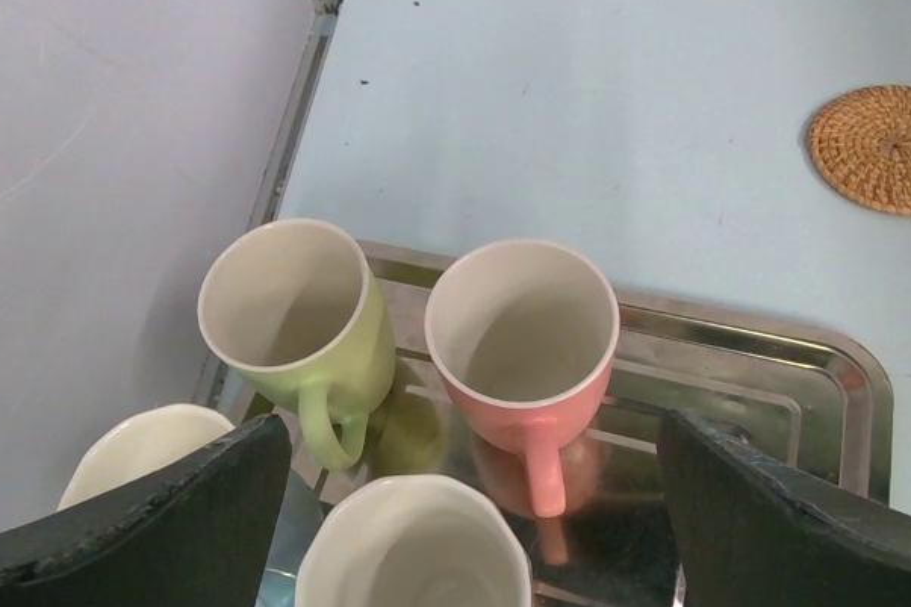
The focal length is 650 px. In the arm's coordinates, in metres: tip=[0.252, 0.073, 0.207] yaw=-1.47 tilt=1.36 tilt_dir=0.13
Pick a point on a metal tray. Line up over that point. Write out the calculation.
Metal tray: at (777, 379)
Spot straight below the gripper: (507, 517)
Error right in the image ≈ 0.139 m
Error up in the image ≈ 0.096 m
Image right, in the arm's axes = (cos(yaw), sin(yaw)) = (cos(-1.47), sin(-1.47)) = (0.101, -0.995)
Image up, in the arm's axes = (-sin(yaw), cos(yaw)) = (0.995, 0.101)
Move = error right × image right + error up × image up = 0.139 × (0.101, -0.995) + 0.096 × (0.995, 0.101) = (0.110, -0.129) m
Target = tip + move = (0.252, 0.073) + (0.110, -0.129) = (0.362, -0.056) m
Distance to move = √(0.110² + (-0.129)²) = 0.170 m
Lined up before the move (within 0.02 m)? 0.170 ≥ 0.02, so no
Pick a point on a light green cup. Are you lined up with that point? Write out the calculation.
Light green cup: at (295, 326)
Spot straight below the gripper: (507, 517)
Error right in the image ≈ -0.122 m
Error up in the image ≈ 0.127 m
Image right, in the arm's axes = (cos(yaw), sin(yaw)) = (cos(-1.47), sin(-1.47)) = (0.101, -0.995)
Image up, in the arm's axes = (-sin(yaw), cos(yaw)) = (0.995, 0.101)
Move = error right × image right + error up × image up = -0.122 × (0.101, -0.995) + 0.127 × (0.995, 0.101) = (0.114, 0.134) m
Target = tip + move = (0.252, 0.073) + (0.114, 0.134) = (0.366, 0.207) m
Distance to move = √(0.114² + 0.134²) = 0.176 m
Lined up (within 0.02 m)? 0.176 ≥ 0.02, so no
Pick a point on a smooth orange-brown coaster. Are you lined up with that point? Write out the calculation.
Smooth orange-brown coaster: at (902, 149)
Spot straight below the gripper: (507, 517)
Error right in the image ≈ 0.248 m
Error up in the image ≈ 0.249 m
Image right, in the arm's axes = (cos(yaw), sin(yaw)) = (cos(-1.47), sin(-1.47)) = (0.101, -0.995)
Image up, in the arm's axes = (-sin(yaw), cos(yaw)) = (0.995, 0.101)
Move = error right × image right + error up × image up = 0.248 × (0.101, -0.995) + 0.249 × (0.995, 0.101) = (0.273, -0.222) m
Target = tip + move = (0.252, 0.073) + (0.273, -0.222) = (0.525, -0.149) m
Distance to move = √(0.273² + (-0.222)²) = 0.352 m
Lined up (within 0.02 m)? 0.352 ≥ 0.02, so no
